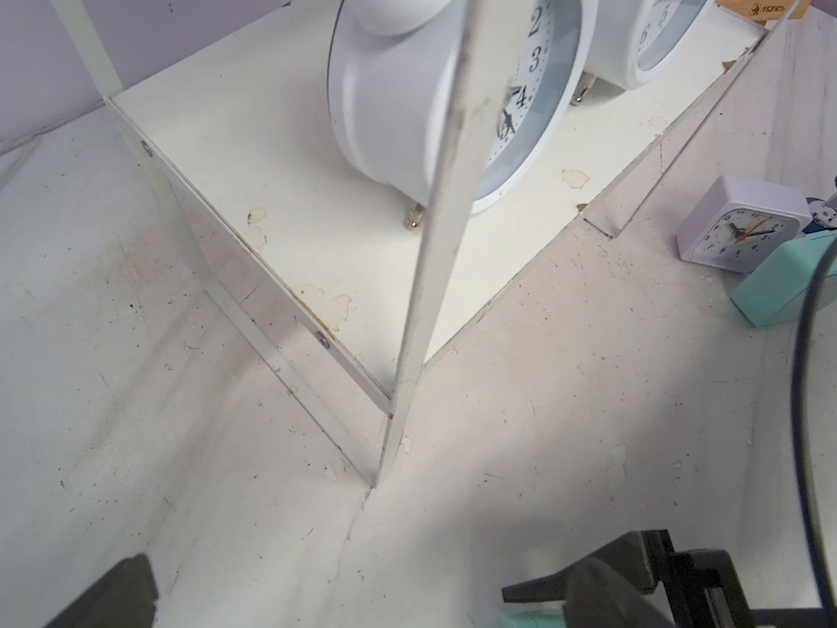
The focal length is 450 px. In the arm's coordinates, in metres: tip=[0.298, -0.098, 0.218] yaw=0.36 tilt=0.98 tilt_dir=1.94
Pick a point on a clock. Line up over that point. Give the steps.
Clock: pixel (392, 53)
Going straight down, the gripper lands at: (373, 597)
Gap right in the picture ≈ 0.008 m
Gap up in the picture ≈ 0.122 m
Picture right, in the arm's axes = (cos(yaw), sin(yaw)) = (cos(0.36), sin(0.36)) = (0.936, 0.352)
Picture up, in the arm's axes = (-sin(yaw), cos(yaw)) = (-0.352, 0.936)
Move = gap right * picture right + gap up * picture up = 0.008 * (0.936, 0.352) + 0.122 * (-0.352, 0.936) = (-0.035, 0.117) m
Goal = tip + move = (0.298, -0.098) + (-0.035, 0.117) = (0.263, 0.019) m
Distance to move = sqrt((-0.035)^2 + 0.117^2) = 0.122 m
Lined up before moving (within 0.02 m)? 0.122 >= 0.02, so no
